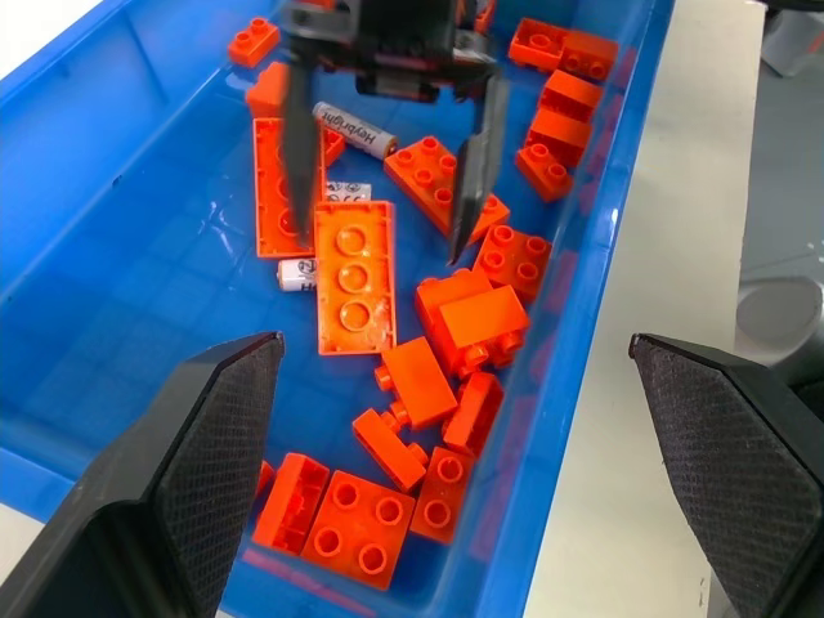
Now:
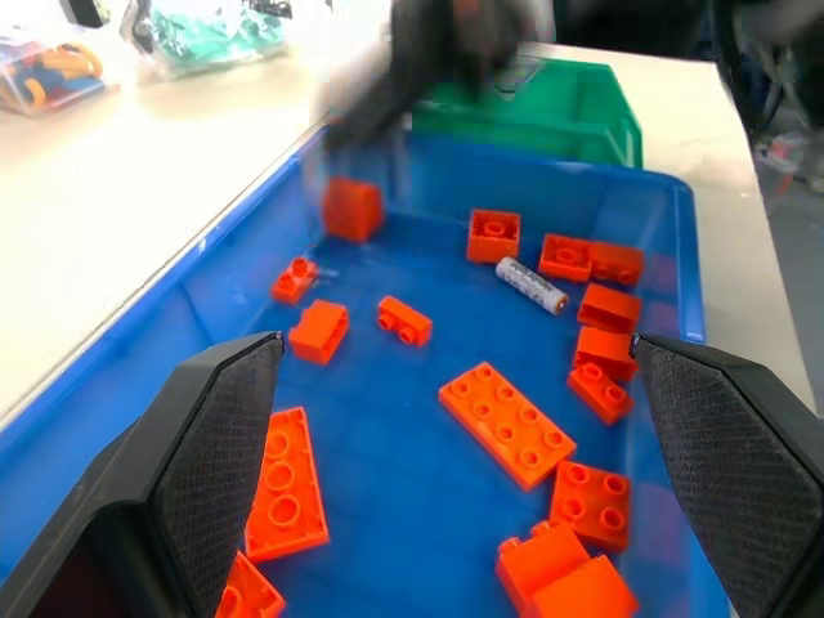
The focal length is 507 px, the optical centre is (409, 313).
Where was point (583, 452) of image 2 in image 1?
[516, 220]
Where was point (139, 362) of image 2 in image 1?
[84, 89]
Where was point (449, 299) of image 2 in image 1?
hidden
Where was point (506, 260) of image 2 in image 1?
hidden
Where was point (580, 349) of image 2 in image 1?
[532, 129]
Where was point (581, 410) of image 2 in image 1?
[522, 186]
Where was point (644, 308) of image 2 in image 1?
[604, 98]
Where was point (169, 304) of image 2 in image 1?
[113, 33]
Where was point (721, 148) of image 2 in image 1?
out of view
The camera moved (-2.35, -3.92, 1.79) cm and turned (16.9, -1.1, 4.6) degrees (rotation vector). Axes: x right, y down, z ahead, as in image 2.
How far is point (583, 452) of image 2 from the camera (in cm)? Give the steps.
Same point in image 1: (516, 220)
Lens distortion: small
With the camera's turn undone = (516, 220) rotated by (-16.9, 1.1, -4.6) degrees = (523, 362)
Disparity in y = 362 - 452 = -90 px
Pixels from centre = 362 - 313 = 49 px
Depth = (focal length * move down - pixels from centre * move ahead) / disparity = (507 * (-3.92) - 49 * 1.79) / (-90) = (-1987.44 - 87.71) / (-90) = -2075.15 / (-90) = 23.1 cm
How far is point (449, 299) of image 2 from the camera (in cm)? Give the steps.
Same point in image 1: hidden, so can't triangulate
Estimated depth ≈ 29.9 cm
